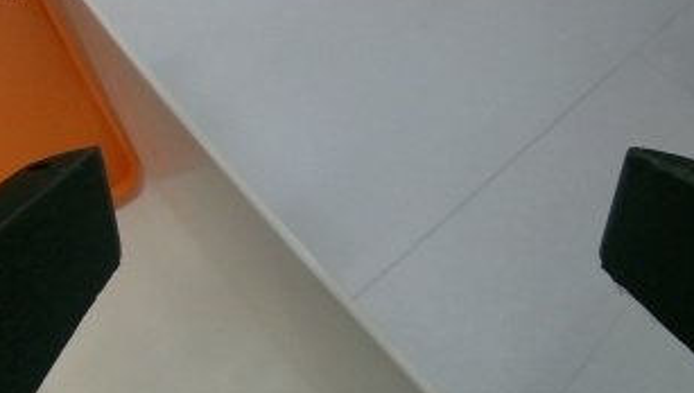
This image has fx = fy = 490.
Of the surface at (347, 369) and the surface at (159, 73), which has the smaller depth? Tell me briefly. The surface at (347, 369) is nearer.
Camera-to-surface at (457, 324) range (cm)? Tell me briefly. Its depth is about 22.8 cm.
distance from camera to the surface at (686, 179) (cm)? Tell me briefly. The depth is 7.2 cm.
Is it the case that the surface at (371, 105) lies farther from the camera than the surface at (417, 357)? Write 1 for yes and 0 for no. 1
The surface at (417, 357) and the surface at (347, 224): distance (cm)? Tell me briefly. I get 7.2 cm.
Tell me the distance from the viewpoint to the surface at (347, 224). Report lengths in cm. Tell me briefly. Approximately 24.6 cm.
